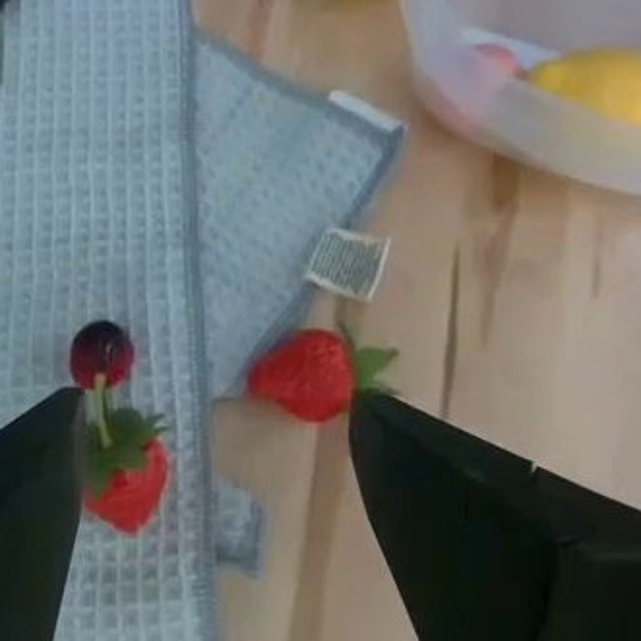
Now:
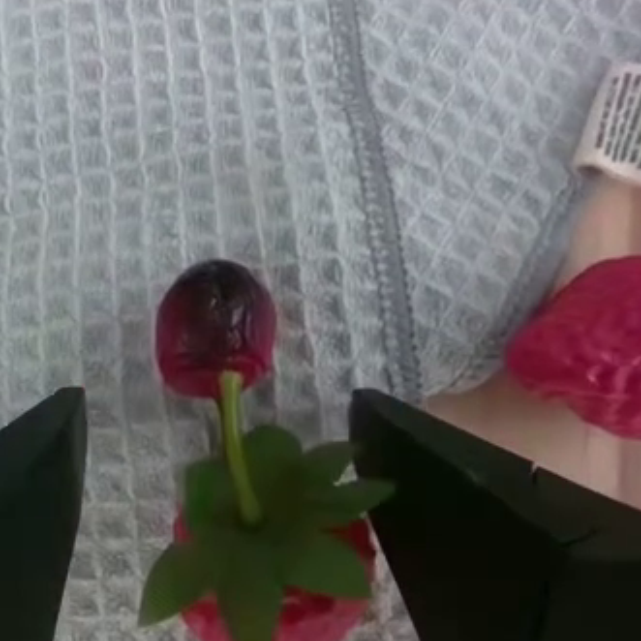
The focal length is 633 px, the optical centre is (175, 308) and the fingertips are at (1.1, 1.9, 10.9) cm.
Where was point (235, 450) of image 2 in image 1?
[100, 413]
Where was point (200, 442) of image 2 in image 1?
[89, 412]
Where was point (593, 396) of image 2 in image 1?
[287, 400]
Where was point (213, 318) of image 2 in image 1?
[98, 350]
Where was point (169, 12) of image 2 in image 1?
[93, 180]
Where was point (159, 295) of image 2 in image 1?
[72, 337]
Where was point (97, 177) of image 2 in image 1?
[47, 270]
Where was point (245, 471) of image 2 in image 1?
[104, 422]
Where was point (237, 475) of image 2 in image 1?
[100, 424]
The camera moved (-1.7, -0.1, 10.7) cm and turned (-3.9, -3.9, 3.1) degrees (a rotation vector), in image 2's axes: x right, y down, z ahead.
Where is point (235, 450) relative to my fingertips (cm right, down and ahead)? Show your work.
Match in image 1: (100, 413)
Lens distortion: small
Without the rotation = (100, 413) rotated by (3.9, 3.9, -3.1) degrees = (148, 371)
Shift in x = 148 - 235 = -87 px
Pixels from centre = 148 - 175 = -27 px
Depth = (focal length * move right - pixels from centre * move ahead) / shift = (633 * (-1.7) - (-27) * 10.7) / (-87) = (-1076.1 - (-288.9)) / (-87) = -787.2 / (-87) = 9.0 cm
Right of the camera = (x - centre x) * depth / focal length = (235 - 175) * 9.0 / 633 = 0.9 cm
Down from the camera = (y - centre y) * depth / focal length = (450 - 308) * 9.0 / 633 = 2.0 cm
From the fingertips = (right, down, depth) - fingertips = (0.9, 2.0, 9.0) - (1.1, 1.9, 10.9) = (-0.2, 0.1, -1.9) cm
Would the fingertips close on that exact spot? yes
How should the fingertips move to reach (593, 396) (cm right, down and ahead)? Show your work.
Match in image 1: (287, 400)
Lens distortion: small
Without the rotation = (287, 400) rotated by (3.9, 3.9, -3.1) degrees = (335, 350)
Shift in x = 335 - 593 = -258 px
Pixels from centre = 335 - 175 = 160 px
Depth = (focal length * move right - pixels from centre * move ahead) / shift = (633 * (-1.7) - 160 * 10.7) / (-258) = (-1076.1 - 1712) / (-258) = -2788.1 / (-258) = 10.8 cm
Right of the camera = (x - centre x) * depth / focal length = (593 - 175) * 10.8 / 633 = 7.1 cm
Down from the camera = (y - centre y) * depth / focal length = (396 - 308) * 10.8 / 633 = 1.5 cm
From the fingertips = (right, down, depth) - fingertips = (7.1, 1.5, 10.8) - (1.1, 1.9, 10.9) = (6.0, -0.4, -0.1) cm
Would the fingertips close on that exact spot? no
